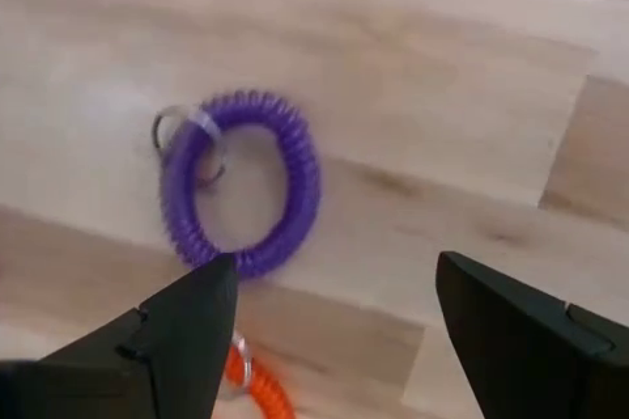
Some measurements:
- Rotating the picture 90 degrees counterclockwise, which would sit farther left, the purple coil located at (x=239, y=109) or the orange coil located at (x=266, y=390)?
- the purple coil
- Which has less clearance from the photo's bottom edge, the orange coil located at (x=266, y=390) or the purple coil located at (x=239, y=109)?
- the orange coil
